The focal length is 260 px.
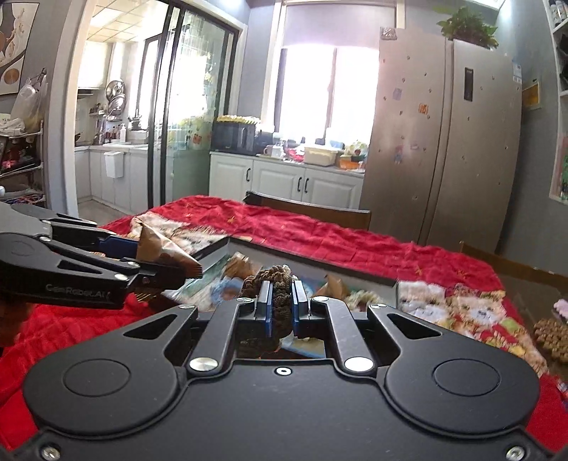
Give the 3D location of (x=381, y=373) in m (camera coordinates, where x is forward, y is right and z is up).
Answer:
(0.052, 0.023, -0.035)

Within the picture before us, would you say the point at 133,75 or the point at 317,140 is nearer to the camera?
the point at 317,140

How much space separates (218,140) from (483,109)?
208.2cm

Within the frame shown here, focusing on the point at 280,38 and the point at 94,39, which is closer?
the point at 280,38

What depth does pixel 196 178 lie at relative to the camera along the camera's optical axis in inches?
92.39

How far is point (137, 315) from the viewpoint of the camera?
30.3 cm

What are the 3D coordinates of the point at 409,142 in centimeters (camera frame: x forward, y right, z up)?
(129.1, 69.8, 44.9)

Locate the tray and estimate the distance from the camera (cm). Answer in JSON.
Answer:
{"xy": [361, 275], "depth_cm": 41.9}

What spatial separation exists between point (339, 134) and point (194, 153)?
1.318 meters

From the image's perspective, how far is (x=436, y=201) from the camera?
1.304 m

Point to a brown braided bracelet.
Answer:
(280, 301)

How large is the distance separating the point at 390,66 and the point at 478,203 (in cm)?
91.8

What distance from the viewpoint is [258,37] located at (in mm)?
2186

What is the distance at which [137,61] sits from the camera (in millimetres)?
3017

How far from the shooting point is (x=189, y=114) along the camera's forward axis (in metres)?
2.092

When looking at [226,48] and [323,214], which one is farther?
[226,48]

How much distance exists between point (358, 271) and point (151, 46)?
4.187 meters

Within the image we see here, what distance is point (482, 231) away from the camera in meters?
1.209

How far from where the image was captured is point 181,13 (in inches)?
59.05
